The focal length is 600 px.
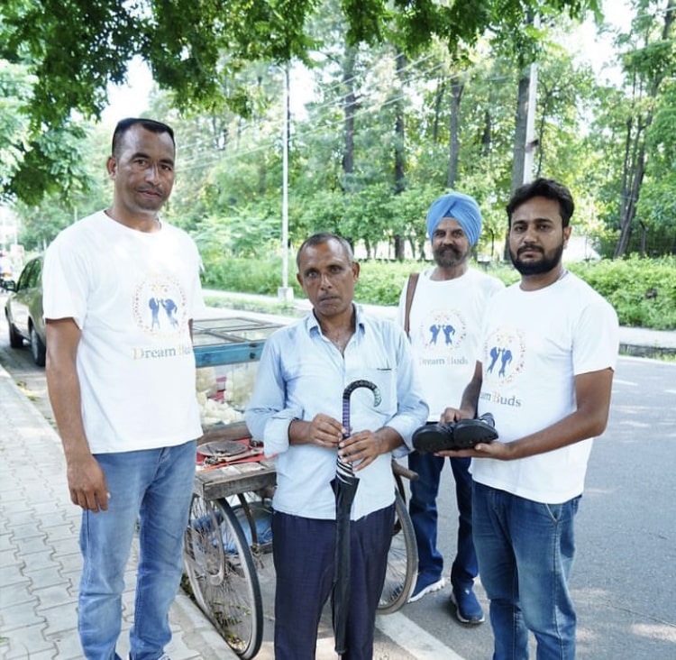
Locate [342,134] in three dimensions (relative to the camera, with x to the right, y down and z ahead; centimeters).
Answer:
(20, -963, 2950)

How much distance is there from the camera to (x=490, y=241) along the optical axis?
3247 cm

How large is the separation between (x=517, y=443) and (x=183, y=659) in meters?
1.76

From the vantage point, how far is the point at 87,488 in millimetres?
2033

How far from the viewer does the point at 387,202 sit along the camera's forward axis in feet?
88.5

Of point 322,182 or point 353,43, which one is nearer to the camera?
point 353,43

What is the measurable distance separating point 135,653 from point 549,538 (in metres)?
1.73

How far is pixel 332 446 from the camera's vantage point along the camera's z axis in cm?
201

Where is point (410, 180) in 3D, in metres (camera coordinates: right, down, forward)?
(3.49, -7.17, 28.75)

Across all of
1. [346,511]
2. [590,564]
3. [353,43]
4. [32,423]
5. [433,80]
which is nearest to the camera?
[346,511]

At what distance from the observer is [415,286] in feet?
10.3

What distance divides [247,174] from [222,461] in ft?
105

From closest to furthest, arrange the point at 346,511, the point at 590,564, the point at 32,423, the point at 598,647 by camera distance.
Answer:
1. the point at 346,511
2. the point at 598,647
3. the point at 590,564
4. the point at 32,423

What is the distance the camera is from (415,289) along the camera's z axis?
10.3ft

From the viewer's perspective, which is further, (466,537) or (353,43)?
(353,43)

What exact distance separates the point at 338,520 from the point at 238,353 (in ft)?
5.93

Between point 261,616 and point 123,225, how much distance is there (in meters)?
1.78

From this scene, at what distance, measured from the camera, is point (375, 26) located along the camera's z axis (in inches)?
169

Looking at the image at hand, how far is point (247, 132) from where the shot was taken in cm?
3419

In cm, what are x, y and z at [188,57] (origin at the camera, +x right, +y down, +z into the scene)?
(-129, -235, 516)

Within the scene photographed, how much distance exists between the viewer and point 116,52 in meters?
4.85

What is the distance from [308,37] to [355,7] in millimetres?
1138
